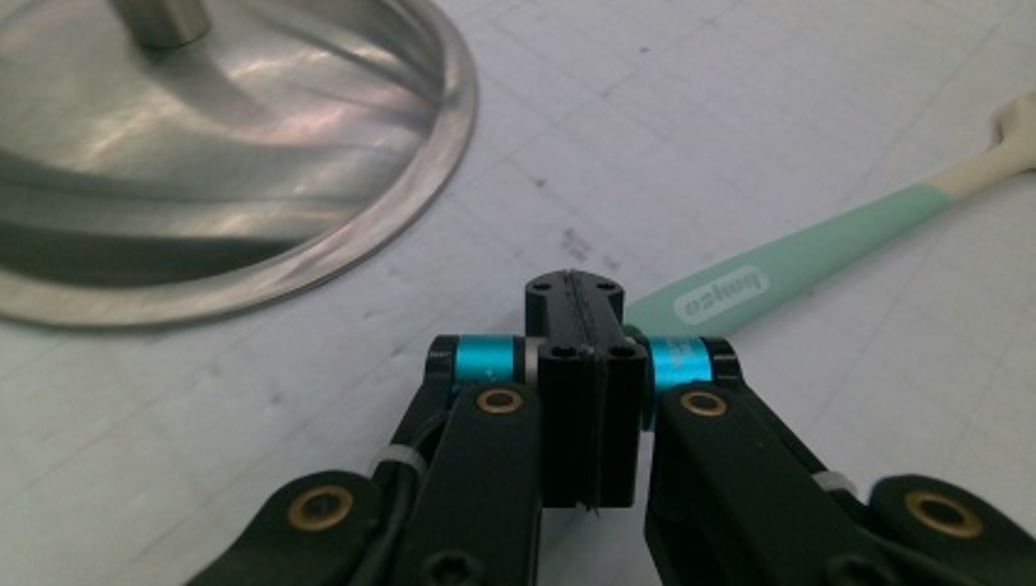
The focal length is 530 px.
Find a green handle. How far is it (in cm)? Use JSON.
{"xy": [731, 294], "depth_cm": 12.3}
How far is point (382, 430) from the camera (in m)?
0.104
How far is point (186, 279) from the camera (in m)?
0.114
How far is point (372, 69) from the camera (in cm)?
14.6
